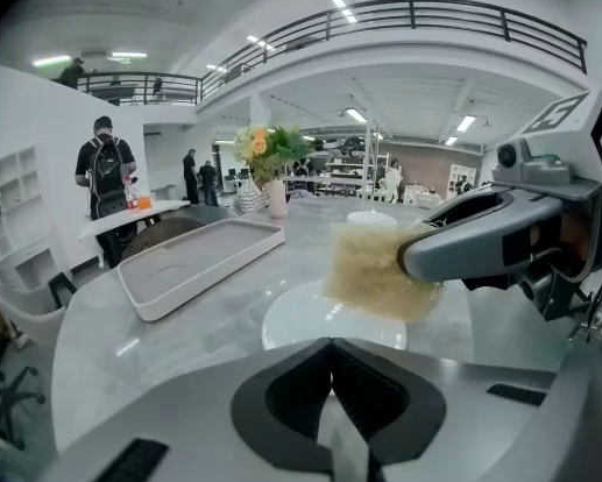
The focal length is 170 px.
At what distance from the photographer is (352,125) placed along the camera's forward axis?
2280 mm

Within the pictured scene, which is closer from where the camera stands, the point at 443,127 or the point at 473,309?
the point at 473,309

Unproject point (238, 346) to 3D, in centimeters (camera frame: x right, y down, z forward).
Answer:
(-6.9, 10.9, 16.4)

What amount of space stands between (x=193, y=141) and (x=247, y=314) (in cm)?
584.4

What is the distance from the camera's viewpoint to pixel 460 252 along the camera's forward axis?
68 millimetres

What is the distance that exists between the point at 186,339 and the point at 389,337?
0.23 m

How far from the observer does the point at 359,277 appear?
0.11 metres

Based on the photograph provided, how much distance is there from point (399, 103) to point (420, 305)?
449.6 centimetres

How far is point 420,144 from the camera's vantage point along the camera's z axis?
4107 mm

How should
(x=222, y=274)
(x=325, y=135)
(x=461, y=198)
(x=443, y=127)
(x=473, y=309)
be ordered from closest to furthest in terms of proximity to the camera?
(x=461, y=198) → (x=473, y=309) → (x=222, y=274) → (x=325, y=135) → (x=443, y=127)

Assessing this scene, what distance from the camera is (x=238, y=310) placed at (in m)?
0.21

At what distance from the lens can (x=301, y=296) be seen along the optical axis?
228mm

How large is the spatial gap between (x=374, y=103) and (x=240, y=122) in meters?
3.58

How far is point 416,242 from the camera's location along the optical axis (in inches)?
3.50

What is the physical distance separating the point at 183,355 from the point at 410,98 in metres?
4.45

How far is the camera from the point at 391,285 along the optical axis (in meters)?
0.10

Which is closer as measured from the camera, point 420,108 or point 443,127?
point 420,108

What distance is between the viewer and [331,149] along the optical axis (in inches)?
96.27

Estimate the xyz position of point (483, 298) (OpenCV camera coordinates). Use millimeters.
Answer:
(275, 85, 173)

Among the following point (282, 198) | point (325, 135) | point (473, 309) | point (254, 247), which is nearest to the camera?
point (473, 309)

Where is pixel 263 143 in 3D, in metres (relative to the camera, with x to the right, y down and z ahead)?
(-0.105, -0.262, 0.449)

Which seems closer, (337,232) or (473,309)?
(337,232)

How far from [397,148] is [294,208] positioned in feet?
17.81
